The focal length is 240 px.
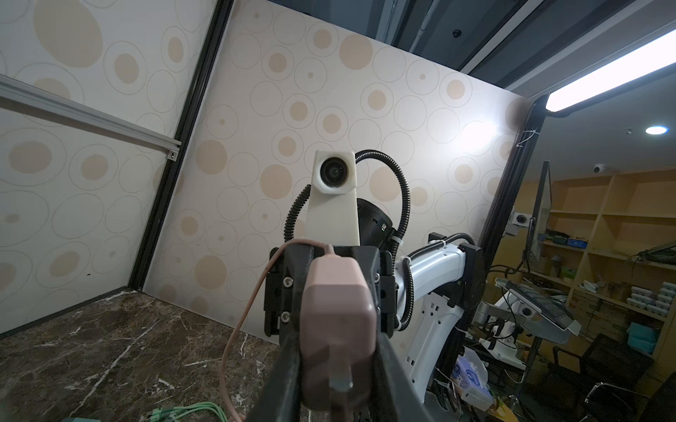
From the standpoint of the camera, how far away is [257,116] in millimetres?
758

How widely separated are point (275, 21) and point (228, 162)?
0.442 m

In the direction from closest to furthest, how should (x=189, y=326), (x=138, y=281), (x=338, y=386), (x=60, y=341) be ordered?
(x=338, y=386)
(x=60, y=341)
(x=189, y=326)
(x=138, y=281)

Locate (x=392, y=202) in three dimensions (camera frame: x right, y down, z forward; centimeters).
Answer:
(18.8, -2.6, 76.4)

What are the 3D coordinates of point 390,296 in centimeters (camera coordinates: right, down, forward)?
(4.5, 6.5, 19.0)

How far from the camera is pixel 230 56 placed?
29.64 inches

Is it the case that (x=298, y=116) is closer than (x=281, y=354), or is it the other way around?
(x=281, y=354)

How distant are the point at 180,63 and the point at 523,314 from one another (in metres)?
1.287

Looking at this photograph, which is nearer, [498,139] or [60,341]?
[60,341]

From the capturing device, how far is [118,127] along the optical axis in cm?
54.2

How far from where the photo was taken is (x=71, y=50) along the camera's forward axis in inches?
16.96

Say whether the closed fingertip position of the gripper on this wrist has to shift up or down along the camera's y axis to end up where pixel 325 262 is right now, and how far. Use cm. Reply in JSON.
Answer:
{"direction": "up", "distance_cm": 2.9}

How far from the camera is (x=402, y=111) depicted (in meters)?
0.755

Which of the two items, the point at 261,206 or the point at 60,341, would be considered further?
the point at 261,206

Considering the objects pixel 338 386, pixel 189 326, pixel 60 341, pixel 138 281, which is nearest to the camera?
pixel 338 386

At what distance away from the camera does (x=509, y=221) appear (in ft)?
2.439

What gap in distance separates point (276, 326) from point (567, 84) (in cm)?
87.6

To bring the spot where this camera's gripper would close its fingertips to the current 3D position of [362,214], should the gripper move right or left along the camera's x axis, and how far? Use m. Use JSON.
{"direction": "right", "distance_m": 0.032}

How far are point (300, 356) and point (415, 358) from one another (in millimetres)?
453

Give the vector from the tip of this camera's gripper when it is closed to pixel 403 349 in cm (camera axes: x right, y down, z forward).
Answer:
(22.7, 37.4, 68.1)

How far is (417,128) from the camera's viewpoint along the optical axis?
0.757 m

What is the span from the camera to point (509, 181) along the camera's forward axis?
734mm

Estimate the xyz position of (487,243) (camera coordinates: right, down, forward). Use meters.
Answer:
(0.481, 0.095, 0.744)

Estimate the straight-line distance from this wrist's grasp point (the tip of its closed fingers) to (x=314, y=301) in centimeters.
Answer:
2.3

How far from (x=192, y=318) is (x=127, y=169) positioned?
41.7 centimetres

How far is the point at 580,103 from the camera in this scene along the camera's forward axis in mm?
587

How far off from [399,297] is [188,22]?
83.9 centimetres
